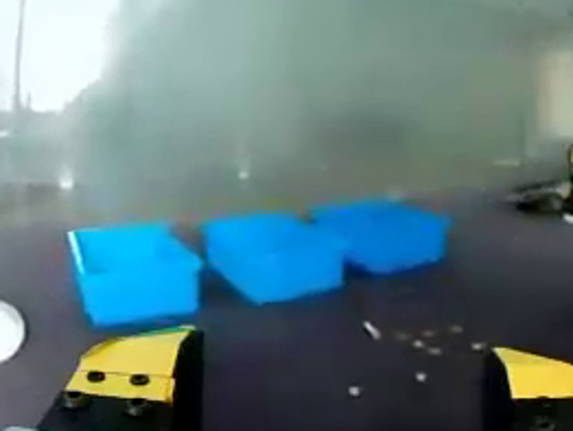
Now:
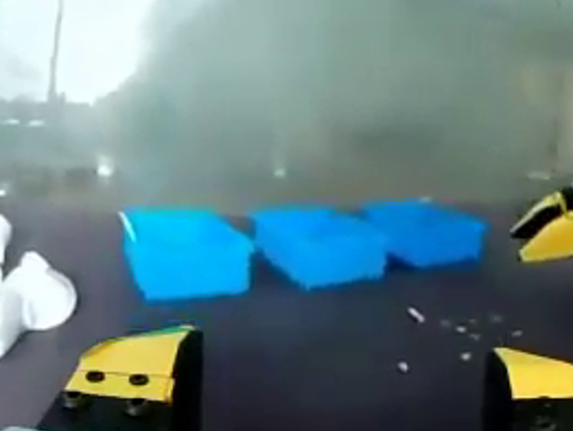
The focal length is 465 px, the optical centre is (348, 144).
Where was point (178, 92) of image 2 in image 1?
[133, 100]
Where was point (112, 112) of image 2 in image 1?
[76, 119]
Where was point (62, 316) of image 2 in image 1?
[10, 348]
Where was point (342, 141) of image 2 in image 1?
[303, 141]
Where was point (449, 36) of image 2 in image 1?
[409, 28]
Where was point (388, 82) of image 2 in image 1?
[348, 78]
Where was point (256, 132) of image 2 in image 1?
[215, 136]
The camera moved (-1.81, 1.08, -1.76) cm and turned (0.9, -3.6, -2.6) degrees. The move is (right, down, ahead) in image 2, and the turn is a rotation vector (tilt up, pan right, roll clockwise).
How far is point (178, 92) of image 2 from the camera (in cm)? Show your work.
Same point in image 1: (133, 100)
Lens distortion: too large to triangulate
Estimated depth ≈ 71.4 cm
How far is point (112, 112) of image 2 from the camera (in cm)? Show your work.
Same point in image 1: (76, 119)
Lens distortion: too large to triangulate
Estimated depth ≈ 66.2 cm
